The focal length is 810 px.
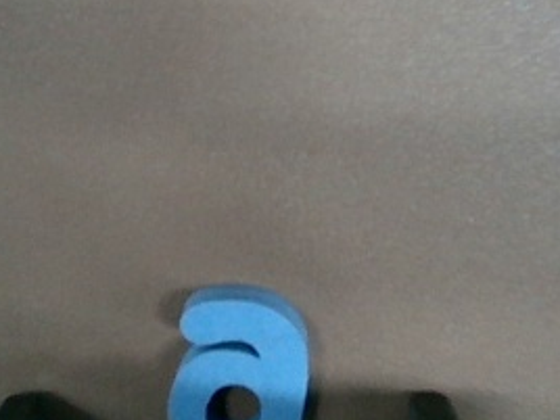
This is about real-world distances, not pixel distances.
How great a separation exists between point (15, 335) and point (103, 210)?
30mm

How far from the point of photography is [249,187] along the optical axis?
147 mm

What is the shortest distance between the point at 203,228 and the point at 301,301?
23 millimetres

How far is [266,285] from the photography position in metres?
0.152

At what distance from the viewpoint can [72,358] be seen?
0.514 ft

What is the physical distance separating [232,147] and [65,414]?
61 mm

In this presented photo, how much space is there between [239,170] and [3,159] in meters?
0.043

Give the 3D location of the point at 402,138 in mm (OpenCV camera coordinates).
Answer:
(22, -13, 144)

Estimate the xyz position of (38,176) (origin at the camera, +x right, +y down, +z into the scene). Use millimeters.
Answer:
(-44, -6, 148)

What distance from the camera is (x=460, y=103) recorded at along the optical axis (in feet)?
0.467

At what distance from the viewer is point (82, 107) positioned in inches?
5.70

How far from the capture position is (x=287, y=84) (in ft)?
0.468

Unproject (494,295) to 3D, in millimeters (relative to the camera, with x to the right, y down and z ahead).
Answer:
(39, 15, 151)

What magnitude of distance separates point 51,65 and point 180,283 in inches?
1.82

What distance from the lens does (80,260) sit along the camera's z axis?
152 mm

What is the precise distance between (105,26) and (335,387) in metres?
0.079

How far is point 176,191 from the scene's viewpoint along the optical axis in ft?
0.486

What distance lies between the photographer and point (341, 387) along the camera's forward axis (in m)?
0.156
